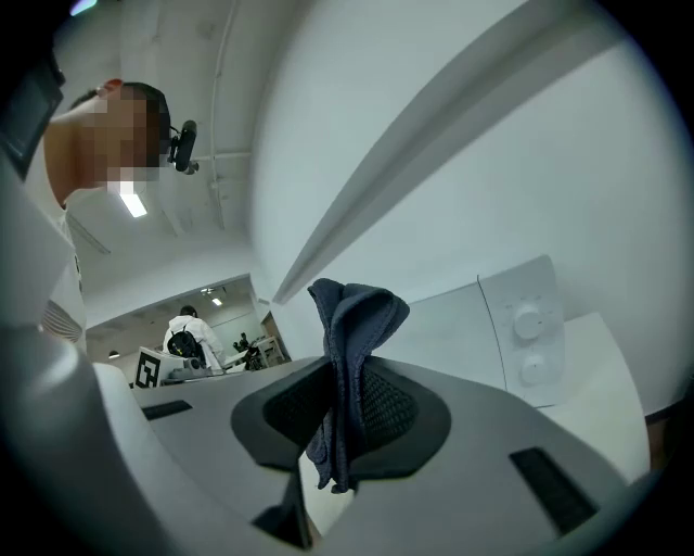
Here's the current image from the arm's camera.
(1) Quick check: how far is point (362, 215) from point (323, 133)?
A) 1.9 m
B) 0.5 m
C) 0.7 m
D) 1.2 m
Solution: B
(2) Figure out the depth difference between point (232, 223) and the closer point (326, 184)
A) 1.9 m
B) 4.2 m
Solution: A
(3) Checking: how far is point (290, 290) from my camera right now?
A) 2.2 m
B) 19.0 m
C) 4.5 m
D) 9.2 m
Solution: A
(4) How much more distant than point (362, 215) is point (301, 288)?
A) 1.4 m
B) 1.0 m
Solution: B
